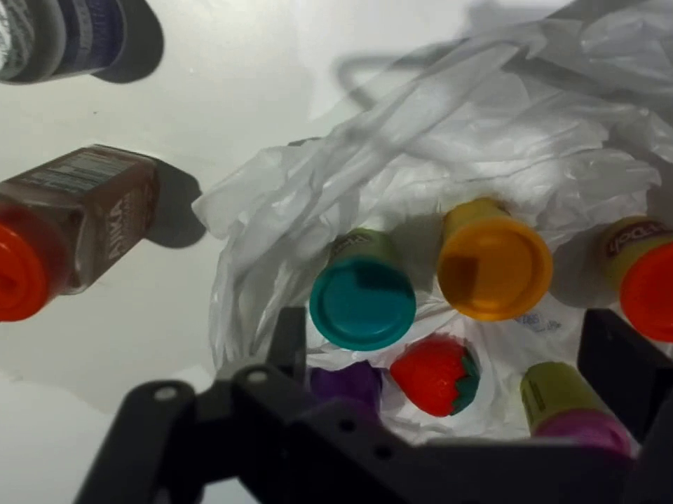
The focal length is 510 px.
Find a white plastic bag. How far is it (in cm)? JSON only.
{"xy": [514, 125], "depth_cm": 24.3}
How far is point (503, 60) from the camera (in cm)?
20.1
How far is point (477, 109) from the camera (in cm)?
23.6
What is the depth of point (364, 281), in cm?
24.2
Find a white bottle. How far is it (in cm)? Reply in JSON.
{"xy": [86, 35], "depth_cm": 21.4}
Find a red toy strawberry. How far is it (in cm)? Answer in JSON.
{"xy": [433, 374], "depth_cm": 27.7}
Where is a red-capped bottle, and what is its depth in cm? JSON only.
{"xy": [99, 209], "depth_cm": 21.9}
